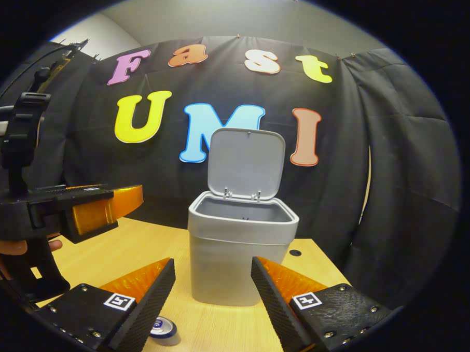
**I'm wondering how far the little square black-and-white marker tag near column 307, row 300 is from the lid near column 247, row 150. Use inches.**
~15.3 in

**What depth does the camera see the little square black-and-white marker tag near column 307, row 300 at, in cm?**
Somewhere near 5.9 cm.

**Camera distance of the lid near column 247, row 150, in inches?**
15.7 in.

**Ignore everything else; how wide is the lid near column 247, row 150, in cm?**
Approximately 19.3 cm.

